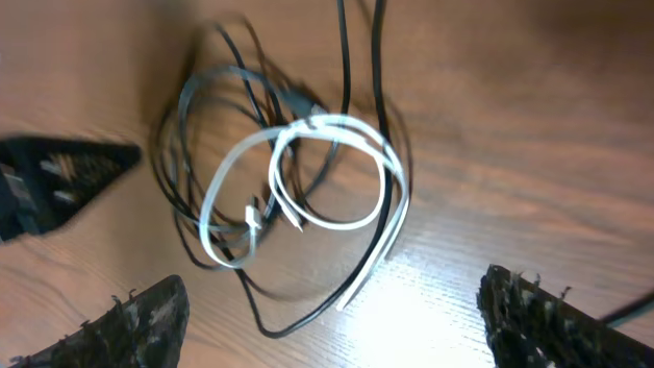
Q: Find the distance between the spot at pixel (610,91) and the camera.
A: Approximately 180 millimeters.
Q: Distance, the spot at pixel (441,78) to the spot at pixel (604,142)?
A: Approximately 97 millimeters.
Q: Nearer to camera: the spot at pixel (438,170), or the spot at pixel (80,293)?
A: The spot at pixel (438,170).
Q: Depth to the spot at pixel (604,142), please.
A: Approximately 182 millimeters.
Q: Taking depth into account, what's the distance between the spot at pixel (438,170) and the spot at pixel (297,177)?
A: Approximately 112 millimeters.
Q: Where along the depth axis is the spot at pixel (297,177), counting from the camera?
A: Approximately 278 millimeters.
Q: Find the depth of the spot at pixel (148,44).
A: Approximately 361 millimeters.
Q: What depth would a depth sensor at the camera report for the spot at pixel (441,78)?
A: Approximately 221 millimeters.
